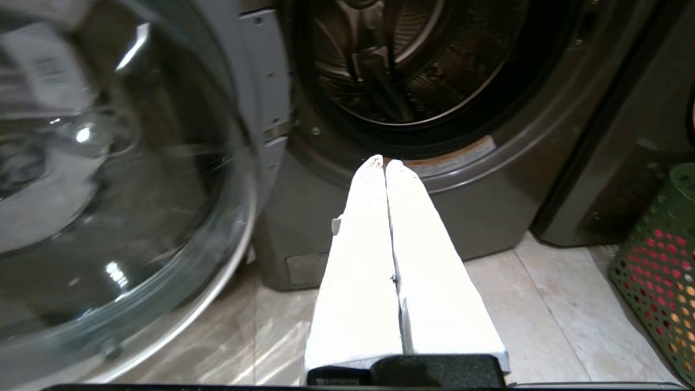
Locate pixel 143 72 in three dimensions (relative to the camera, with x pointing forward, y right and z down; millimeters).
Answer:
(461, -257, -154)

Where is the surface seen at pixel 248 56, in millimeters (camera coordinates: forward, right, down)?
(394, -106, -148)

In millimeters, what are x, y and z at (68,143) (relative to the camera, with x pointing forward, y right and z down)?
(488, -371, -70)

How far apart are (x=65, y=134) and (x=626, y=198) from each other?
107.2 cm

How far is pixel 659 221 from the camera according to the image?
0.728m

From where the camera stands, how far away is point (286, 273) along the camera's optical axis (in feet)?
2.633

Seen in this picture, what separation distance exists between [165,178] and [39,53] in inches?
8.65

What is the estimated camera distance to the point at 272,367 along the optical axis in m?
0.750

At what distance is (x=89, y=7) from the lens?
1.307 feet

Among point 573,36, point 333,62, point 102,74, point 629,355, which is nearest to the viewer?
point 102,74

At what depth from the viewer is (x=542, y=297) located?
86.4 centimetres

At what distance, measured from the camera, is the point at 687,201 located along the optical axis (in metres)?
0.664

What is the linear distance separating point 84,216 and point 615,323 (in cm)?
107.7

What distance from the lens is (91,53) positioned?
42.5 cm

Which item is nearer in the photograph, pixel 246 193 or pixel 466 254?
pixel 246 193

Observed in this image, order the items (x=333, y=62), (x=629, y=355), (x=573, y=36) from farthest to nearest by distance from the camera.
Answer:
(x=333, y=62)
(x=629, y=355)
(x=573, y=36)

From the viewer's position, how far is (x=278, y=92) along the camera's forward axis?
44.6 centimetres

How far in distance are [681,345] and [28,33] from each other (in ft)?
3.747

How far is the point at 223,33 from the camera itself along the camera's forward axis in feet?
1.184

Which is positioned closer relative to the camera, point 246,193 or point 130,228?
point 246,193

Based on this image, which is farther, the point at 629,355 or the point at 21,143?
the point at 629,355

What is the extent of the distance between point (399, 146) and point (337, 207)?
0.158 meters

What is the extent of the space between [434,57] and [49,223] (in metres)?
0.913
